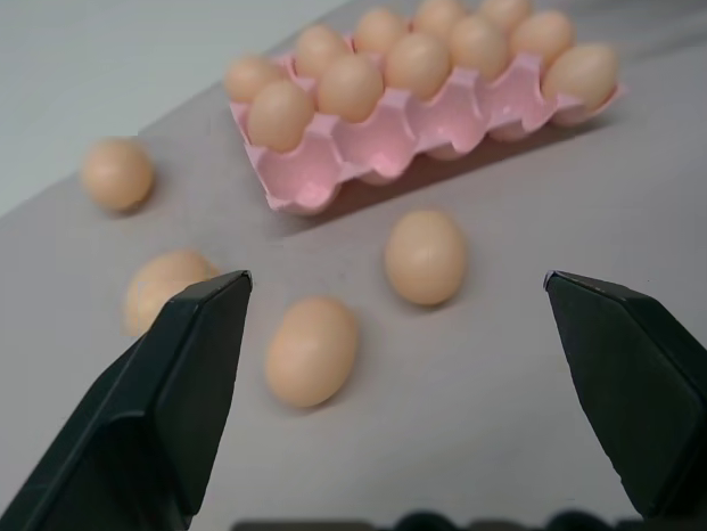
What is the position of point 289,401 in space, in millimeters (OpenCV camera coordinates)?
(-26, 55, 181)

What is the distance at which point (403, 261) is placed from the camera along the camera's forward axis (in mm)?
199

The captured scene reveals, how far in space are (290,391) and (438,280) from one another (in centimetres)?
7.9

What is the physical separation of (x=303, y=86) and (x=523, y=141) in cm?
14.0

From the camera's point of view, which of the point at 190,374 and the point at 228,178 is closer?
the point at 190,374

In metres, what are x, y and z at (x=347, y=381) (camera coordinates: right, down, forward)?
(-0.002, 0.049, 0.191)

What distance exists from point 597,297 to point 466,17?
0.284 meters

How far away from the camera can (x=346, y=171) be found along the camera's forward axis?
0.234 meters

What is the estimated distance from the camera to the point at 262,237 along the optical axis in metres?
0.249

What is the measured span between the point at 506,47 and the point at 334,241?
16.6cm

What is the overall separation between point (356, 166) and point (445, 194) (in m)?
0.055

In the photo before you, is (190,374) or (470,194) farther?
(470,194)

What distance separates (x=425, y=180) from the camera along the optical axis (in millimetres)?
263

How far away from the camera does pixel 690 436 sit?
61 millimetres

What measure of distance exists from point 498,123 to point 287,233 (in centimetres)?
13.1

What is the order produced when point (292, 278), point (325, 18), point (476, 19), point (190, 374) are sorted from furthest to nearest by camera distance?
point (325, 18), point (476, 19), point (292, 278), point (190, 374)

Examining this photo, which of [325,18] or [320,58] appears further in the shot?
[325,18]

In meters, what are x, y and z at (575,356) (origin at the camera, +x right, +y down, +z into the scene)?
(0.046, 0.019, 0.092)

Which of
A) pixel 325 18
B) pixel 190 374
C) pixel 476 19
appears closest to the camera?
pixel 190 374

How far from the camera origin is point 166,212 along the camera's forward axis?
26.9 centimetres

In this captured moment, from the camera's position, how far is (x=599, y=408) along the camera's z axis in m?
0.082

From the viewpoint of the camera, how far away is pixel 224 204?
0.268 m

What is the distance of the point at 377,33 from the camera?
29.2cm
